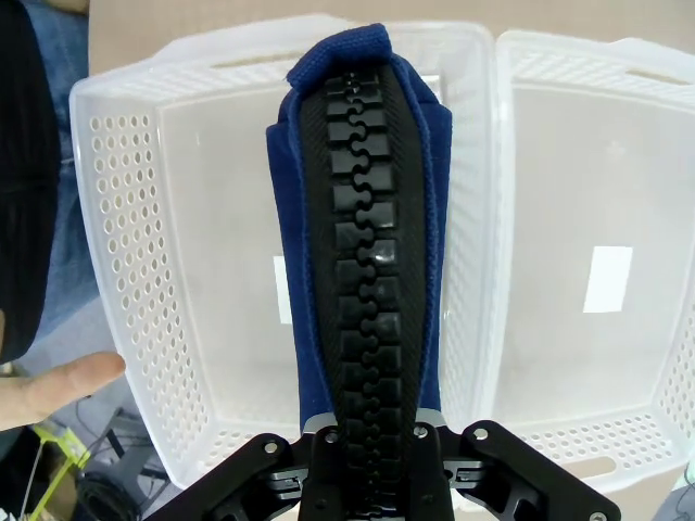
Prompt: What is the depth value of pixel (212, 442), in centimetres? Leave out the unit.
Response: 28.6

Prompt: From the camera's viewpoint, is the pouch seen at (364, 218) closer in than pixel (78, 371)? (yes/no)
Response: Yes

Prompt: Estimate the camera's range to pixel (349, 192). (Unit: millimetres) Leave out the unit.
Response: 74

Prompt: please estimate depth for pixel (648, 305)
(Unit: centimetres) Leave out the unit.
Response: 24.0

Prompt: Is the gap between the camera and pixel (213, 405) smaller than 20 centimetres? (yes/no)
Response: No

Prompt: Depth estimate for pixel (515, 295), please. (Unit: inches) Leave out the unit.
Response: 9.8

